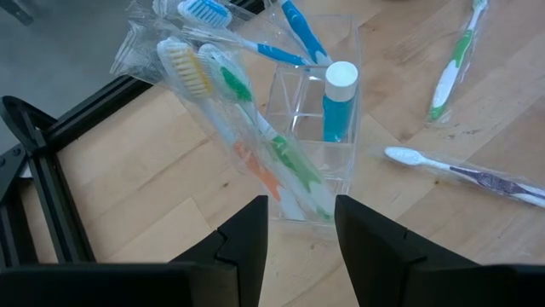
### Q: fingertip offset to the white cap at <341, 79> in gripper frame? Use cm.
3.7 cm to the right, 4.0 cm up and 10.4 cm forward.

